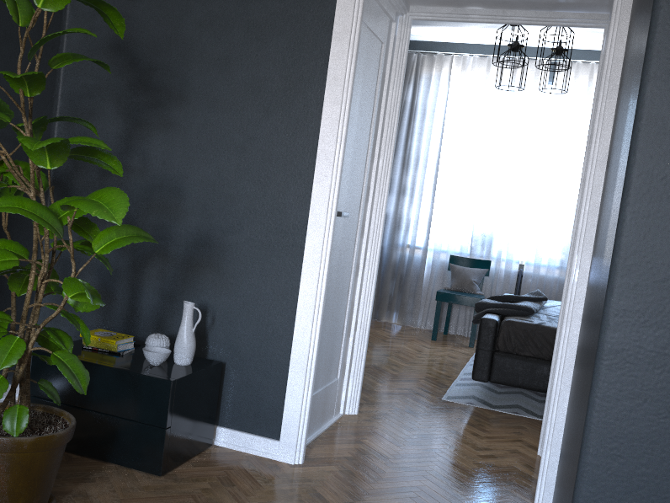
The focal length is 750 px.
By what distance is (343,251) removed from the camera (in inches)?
147

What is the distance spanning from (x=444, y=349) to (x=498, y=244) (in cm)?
136

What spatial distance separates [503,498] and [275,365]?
3.68 feet

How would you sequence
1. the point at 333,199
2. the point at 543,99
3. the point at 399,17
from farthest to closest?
the point at 543,99 → the point at 399,17 → the point at 333,199

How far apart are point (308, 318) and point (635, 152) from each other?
5.59 ft

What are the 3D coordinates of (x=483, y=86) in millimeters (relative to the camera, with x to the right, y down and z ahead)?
(1463, -1629, 7471)

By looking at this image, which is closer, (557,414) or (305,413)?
(557,414)

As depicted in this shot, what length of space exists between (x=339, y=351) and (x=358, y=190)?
33.4 inches

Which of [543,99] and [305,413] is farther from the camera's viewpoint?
[543,99]

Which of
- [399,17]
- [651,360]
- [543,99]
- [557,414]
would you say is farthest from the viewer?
[543,99]

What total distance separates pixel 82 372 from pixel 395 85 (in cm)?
241

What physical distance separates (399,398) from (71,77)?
2.66 m

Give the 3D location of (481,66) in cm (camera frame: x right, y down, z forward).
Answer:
(145, -182, 747)

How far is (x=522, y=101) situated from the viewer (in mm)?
7338

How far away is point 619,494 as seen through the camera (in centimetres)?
181

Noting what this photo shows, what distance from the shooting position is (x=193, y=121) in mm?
3366

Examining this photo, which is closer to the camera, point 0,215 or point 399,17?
point 0,215

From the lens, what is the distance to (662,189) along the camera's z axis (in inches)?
69.8

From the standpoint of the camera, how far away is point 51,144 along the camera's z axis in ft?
7.39

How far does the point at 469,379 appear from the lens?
550cm

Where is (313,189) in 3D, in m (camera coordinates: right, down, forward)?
(-0.09, -0.26, 3.17)

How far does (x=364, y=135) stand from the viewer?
3.78 meters

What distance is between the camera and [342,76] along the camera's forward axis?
312 centimetres
